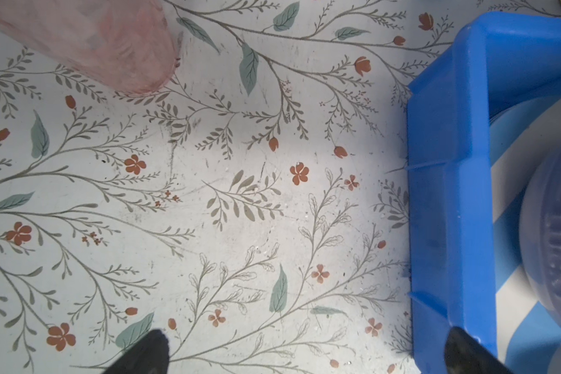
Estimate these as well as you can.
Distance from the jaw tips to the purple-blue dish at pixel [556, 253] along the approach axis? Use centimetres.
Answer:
Roughly 5.9 centimetres.
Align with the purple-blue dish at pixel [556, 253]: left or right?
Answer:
Should be right.
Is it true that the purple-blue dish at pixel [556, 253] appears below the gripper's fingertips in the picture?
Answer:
No.
